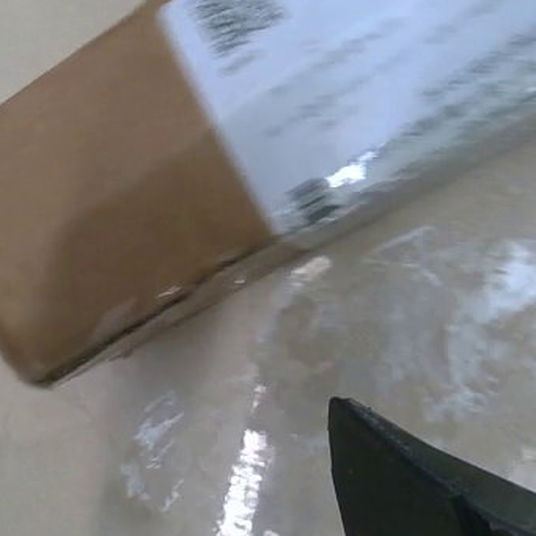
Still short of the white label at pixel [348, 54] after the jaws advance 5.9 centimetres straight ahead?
no
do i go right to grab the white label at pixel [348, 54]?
yes
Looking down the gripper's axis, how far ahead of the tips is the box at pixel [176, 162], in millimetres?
38
